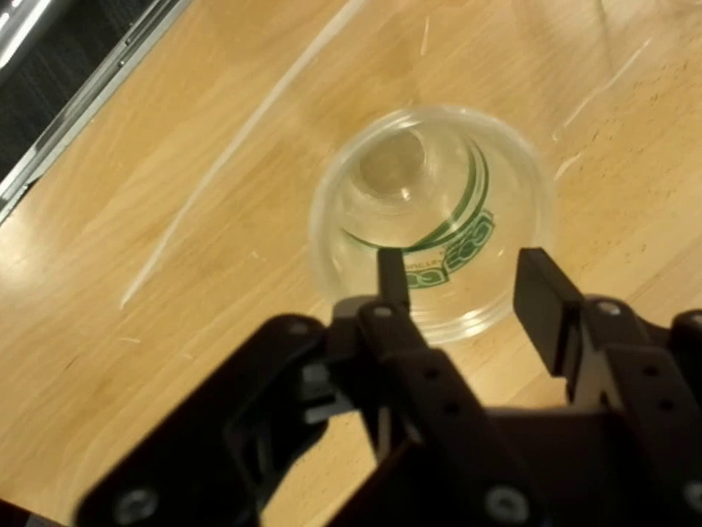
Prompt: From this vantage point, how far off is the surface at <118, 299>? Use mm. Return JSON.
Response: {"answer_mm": 316}

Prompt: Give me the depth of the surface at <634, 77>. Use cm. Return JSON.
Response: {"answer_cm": 31.3}

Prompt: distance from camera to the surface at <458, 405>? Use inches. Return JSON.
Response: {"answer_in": 3.4}

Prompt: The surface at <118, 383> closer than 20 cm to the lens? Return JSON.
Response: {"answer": false}

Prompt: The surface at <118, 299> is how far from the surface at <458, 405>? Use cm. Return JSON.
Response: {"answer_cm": 27.5}

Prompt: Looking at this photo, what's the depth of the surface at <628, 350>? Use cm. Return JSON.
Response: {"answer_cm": 10.0}

